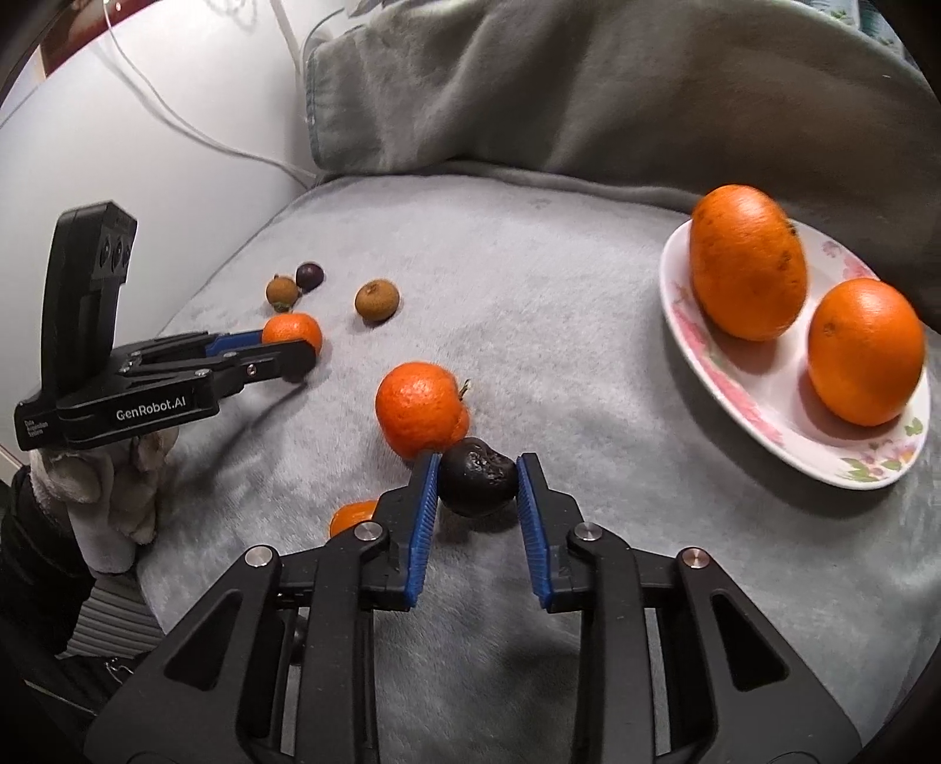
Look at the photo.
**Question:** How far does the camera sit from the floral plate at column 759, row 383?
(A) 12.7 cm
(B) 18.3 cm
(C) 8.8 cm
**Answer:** A

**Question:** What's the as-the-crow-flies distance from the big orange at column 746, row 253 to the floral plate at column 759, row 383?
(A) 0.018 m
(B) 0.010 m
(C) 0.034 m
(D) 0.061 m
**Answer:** D

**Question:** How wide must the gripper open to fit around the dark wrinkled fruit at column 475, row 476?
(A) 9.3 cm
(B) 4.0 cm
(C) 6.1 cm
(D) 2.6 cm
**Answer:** D

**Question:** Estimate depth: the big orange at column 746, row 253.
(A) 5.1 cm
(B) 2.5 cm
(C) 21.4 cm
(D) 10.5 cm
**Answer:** D

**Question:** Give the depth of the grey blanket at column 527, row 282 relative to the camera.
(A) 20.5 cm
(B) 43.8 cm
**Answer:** A

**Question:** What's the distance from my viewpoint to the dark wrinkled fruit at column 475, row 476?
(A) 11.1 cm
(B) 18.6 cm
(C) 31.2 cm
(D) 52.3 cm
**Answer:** A

